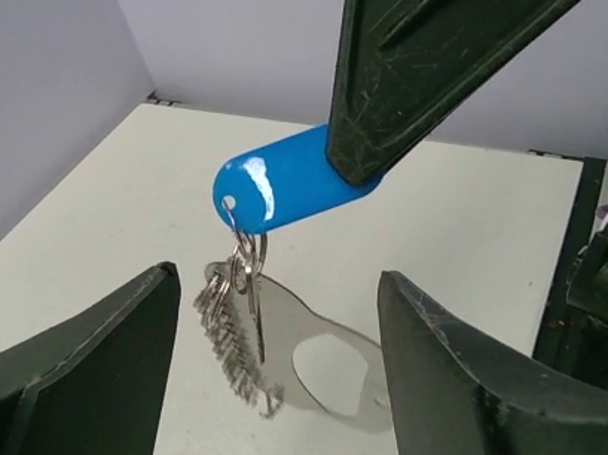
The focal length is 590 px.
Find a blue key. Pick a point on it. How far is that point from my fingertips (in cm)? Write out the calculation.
Where the fingertips would meet: at (274, 280), depth ≈ 14.9 cm
Blue key: at (283, 183), depth ≈ 15.6 cm
Ahead = object depth - fingertip depth = 15.6 - 14.9 = 0.7 cm
Right of the fingertips ≈ 0.2 cm
Down from the fingertips ≈ -2.5 cm
Distance = sqrt(ahead^2 + right^2 + down^2) = sqrt(0.7^2 + 0.2^2 + (-2.5)^2) = 2.6 cm
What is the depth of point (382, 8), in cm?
14.3
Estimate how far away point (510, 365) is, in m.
0.085
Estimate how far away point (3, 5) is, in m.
0.771
